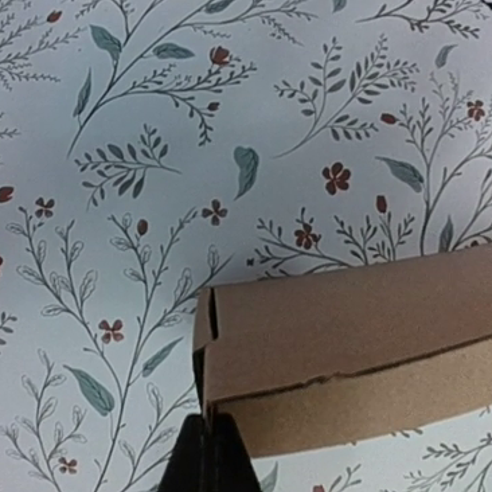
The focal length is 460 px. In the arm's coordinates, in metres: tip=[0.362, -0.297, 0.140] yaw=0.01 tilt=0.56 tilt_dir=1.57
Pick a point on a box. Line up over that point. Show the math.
Box: at (350, 355)
Spot straight below the gripper: (206, 333)
Gap right in the picture ≈ 0.035 m
Gap up in the picture ≈ 0.015 m, after correcting for the viewing angle (in raw pixels, the point is below the landing spot)
Picture right, in the arm's axes = (cos(yaw), sin(yaw)) = (cos(0.01), sin(0.01)) = (1.000, 0.010)
Picture up, in the arm's axes = (-sin(yaw), cos(yaw)) = (-0.010, 1.000)
Move = gap right × picture right + gap up × picture up = 0.035 × (1.000, 0.010) + 0.015 × (-0.010, 1.000) = (0.035, 0.015) m
New position = tip + move = (0.362, -0.297) + (0.035, 0.015) = (0.397, -0.282) m
Length of the move = √(0.035² + 0.015²) = 0.038 m
Lined up before moving (within 0.02 m)? 0.038 ≥ 0.02, so no
